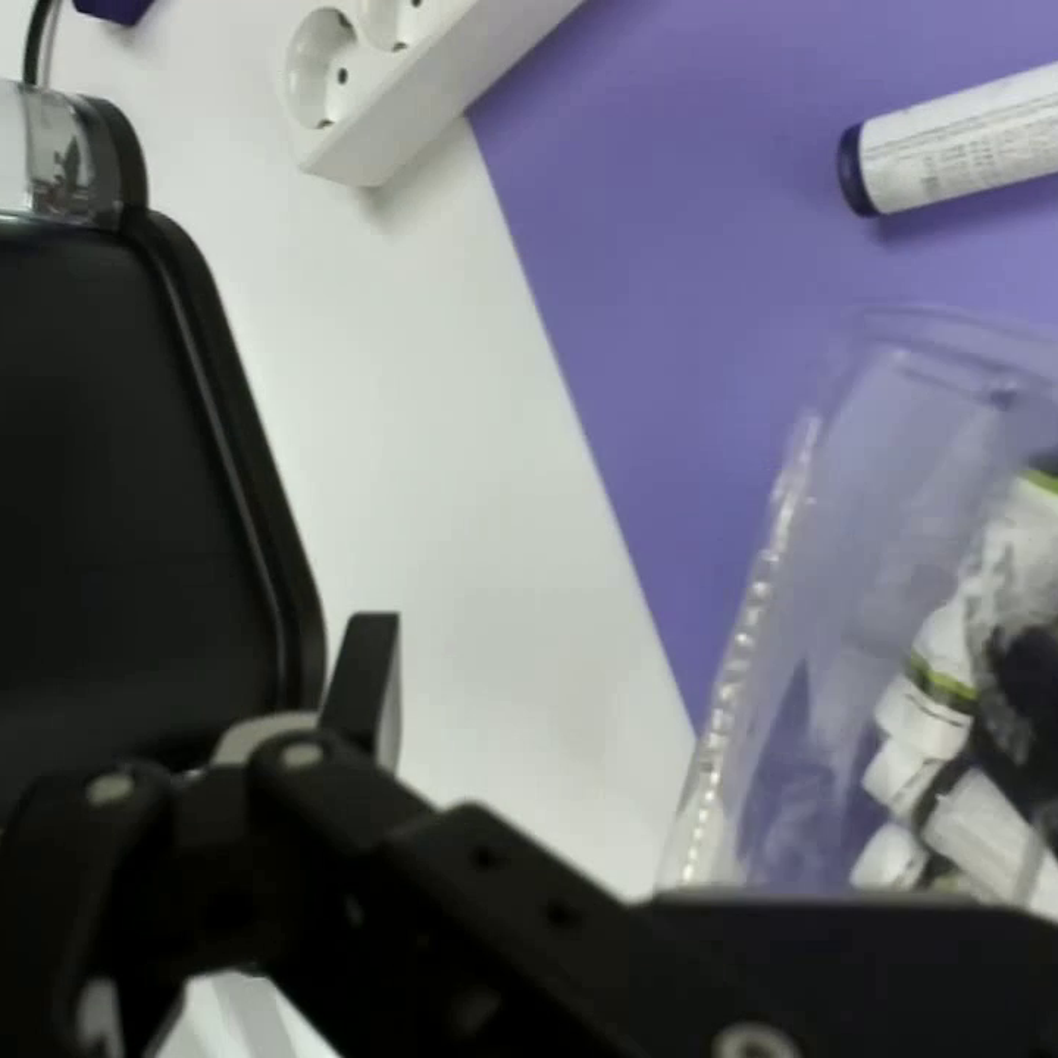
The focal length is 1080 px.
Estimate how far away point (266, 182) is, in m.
0.458
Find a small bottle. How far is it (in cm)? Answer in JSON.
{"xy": [1052, 119], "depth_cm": 24.1}
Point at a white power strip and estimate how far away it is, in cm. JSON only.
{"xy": [387, 60], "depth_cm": 35.3}
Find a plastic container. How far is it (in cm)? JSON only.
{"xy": [954, 394], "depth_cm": 27.9}
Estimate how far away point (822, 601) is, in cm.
30.8
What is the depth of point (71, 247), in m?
0.475
